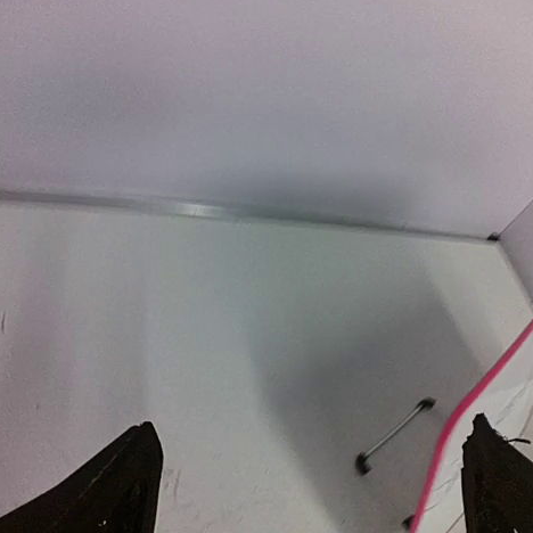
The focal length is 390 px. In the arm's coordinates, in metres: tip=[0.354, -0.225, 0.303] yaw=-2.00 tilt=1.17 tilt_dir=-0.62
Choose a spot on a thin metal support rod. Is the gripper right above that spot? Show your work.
Thin metal support rod: pixel (394, 434)
Spot straight below the gripper: (182, 490)
Offset right in the picture ≈ 0.244 m
Offset up in the picture ≈ 0.085 m
Picture right, in the arm's axes = (cos(yaw), sin(yaw)) = (cos(-2.00), sin(-2.00)) = (-0.416, -0.909)
Picture up, in the arm's axes = (-sin(yaw), cos(yaw)) = (0.909, -0.416)
Move = offset right × picture right + offset up × picture up = 0.244 × (-0.416, -0.909) + 0.085 × (0.909, -0.416) = (-0.024, -0.257) m
New position = tip + move = (0.354, -0.225) + (-0.024, -0.257) = (0.330, -0.482) m
Length of the move = √((-0.024)² + (-0.257)²) = 0.258 m
Lined up (within 0.02 m)? 0.258 ≥ 0.02, so no
